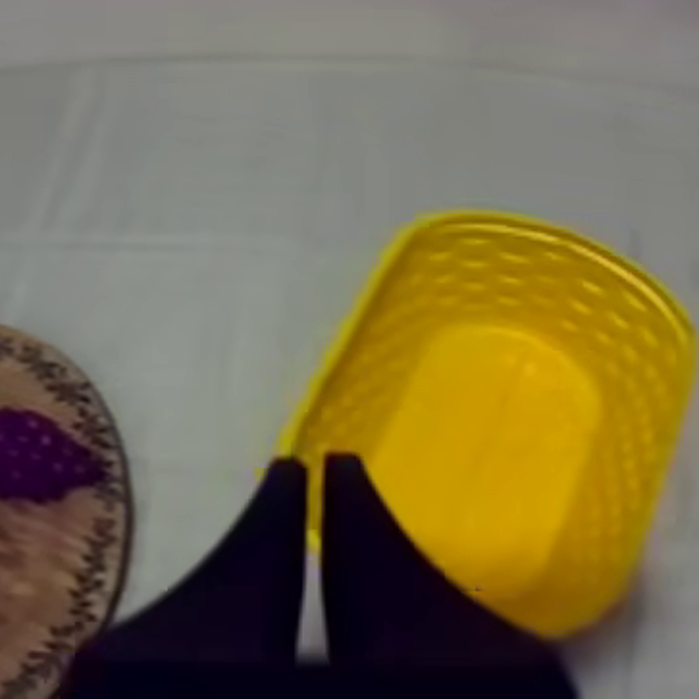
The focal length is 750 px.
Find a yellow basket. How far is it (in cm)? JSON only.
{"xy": [499, 391], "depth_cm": 46.9}
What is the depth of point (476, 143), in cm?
55.9
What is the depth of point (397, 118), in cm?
57.8
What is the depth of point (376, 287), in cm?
39.2
